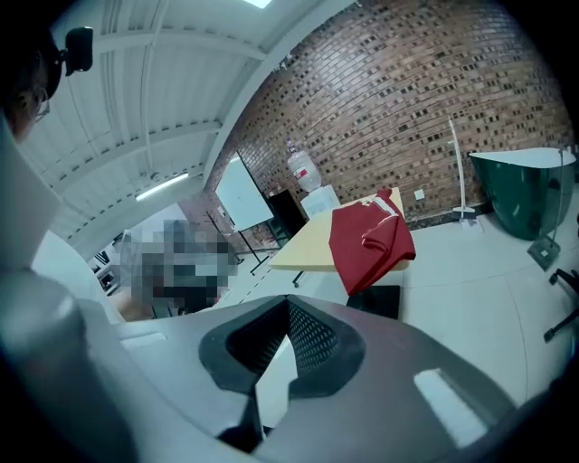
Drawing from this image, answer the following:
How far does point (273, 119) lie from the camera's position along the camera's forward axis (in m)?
1.506

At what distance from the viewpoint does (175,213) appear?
354.6 cm

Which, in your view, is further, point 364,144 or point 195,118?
point 195,118

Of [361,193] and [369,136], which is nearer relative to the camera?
[369,136]

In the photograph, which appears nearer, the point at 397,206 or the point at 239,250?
the point at 397,206

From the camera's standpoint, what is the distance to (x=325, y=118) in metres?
1.198

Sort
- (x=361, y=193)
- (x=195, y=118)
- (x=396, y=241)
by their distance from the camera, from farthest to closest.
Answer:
(x=195, y=118), (x=361, y=193), (x=396, y=241)

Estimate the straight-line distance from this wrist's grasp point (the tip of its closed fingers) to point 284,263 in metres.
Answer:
0.504

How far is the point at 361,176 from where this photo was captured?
1325 millimetres

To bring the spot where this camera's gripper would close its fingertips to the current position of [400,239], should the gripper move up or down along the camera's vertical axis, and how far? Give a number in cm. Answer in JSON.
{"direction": "up", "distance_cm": 2.6}

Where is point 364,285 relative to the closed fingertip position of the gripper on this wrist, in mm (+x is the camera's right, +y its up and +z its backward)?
(191, -84, -185)

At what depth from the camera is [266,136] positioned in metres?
1.702

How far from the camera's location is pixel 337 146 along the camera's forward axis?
129.4 cm

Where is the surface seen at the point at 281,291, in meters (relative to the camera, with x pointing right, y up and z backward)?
(-0.075, -0.798, -1.631)

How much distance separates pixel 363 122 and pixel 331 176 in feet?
2.231

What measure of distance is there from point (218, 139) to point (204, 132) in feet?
1.229

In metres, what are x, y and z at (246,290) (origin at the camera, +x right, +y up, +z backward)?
(-0.675, -1.022, -2.078)

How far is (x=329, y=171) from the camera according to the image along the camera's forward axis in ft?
4.925

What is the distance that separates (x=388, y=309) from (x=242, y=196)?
192.4 cm

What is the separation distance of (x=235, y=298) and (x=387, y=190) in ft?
7.765

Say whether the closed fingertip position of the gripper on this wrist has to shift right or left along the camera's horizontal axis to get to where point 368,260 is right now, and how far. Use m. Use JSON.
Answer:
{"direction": "right", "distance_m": 0.210}

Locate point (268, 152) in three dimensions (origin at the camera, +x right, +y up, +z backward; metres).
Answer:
(-0.284, 1.111, -1.836)

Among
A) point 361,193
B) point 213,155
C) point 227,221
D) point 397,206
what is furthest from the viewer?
point 227,221

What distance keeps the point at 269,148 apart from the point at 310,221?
143.1 cm

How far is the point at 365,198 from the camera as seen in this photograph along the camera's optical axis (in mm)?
762

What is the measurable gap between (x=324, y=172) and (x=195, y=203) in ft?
12.385

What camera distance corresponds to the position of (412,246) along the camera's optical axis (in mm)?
249
